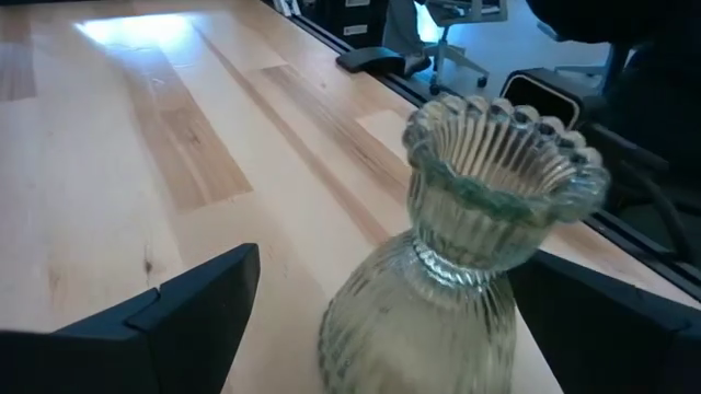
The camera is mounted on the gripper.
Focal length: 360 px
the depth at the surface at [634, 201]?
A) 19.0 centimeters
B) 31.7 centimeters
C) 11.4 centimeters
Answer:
A
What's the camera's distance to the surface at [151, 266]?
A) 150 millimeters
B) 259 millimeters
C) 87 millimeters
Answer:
A
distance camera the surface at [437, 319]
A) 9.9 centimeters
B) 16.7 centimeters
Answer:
A
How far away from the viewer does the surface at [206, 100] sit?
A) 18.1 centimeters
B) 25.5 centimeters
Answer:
B
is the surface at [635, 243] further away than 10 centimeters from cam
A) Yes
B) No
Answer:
A
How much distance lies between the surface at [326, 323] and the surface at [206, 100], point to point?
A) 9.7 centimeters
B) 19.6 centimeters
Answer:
B
